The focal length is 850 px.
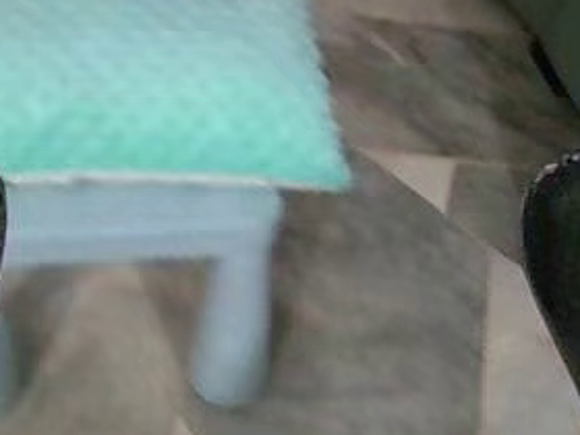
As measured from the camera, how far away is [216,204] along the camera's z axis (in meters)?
0.650

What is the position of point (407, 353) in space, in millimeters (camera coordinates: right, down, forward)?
(124, 143, 937)

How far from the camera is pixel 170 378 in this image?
2.857ft

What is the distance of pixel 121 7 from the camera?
0.664 metres

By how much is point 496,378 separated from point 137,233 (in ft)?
1.563

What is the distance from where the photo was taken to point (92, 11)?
0.654 meters

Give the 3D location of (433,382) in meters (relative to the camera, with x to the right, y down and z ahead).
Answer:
(0.149, 0.170, 0.922)

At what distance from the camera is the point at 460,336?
959 millimetres

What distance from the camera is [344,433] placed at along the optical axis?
0.869 m

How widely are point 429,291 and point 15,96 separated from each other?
0.559 meters

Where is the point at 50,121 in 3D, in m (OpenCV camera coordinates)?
(-0.171, -0.069, 0.593)

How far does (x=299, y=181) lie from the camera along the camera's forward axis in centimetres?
64.8

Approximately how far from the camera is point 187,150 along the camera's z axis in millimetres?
617

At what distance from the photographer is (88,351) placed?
87.0 centimetres

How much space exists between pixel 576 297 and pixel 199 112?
0.540 metres

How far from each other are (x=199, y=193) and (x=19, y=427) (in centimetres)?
33.2

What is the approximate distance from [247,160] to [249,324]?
0.677ft
